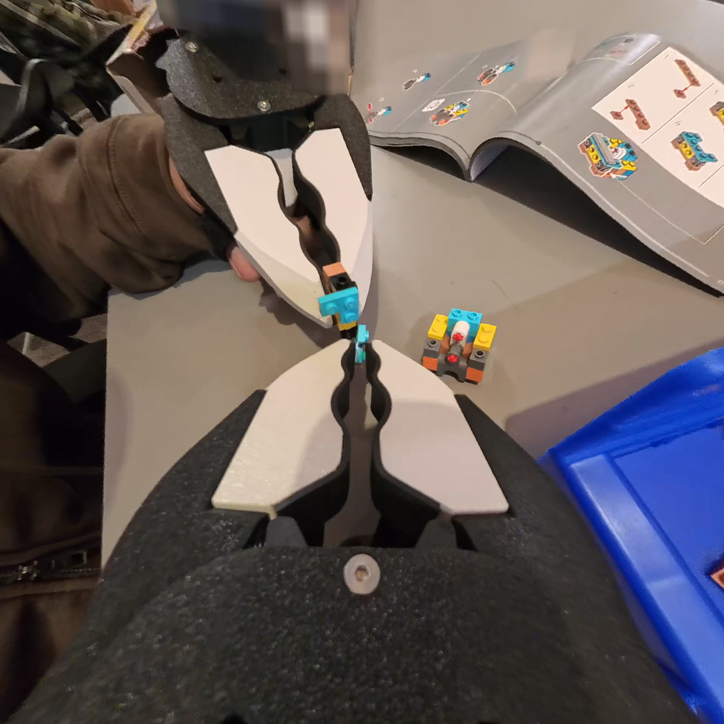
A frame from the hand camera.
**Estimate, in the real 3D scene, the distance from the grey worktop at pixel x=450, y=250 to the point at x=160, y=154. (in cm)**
Approx. 20.4 centimetres.

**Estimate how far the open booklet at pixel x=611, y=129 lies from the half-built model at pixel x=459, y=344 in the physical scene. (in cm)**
Approx. 16.1 centimetres.

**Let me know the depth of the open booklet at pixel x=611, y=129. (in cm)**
Approx. 17.8 centimetres.

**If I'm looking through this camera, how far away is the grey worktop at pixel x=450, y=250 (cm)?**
Approx. 21.0 centimetres.

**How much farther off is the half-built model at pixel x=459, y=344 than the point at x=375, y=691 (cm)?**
Approx. 11.9 centimetres.

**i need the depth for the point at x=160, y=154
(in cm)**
Approx. 20.1 centimetres.

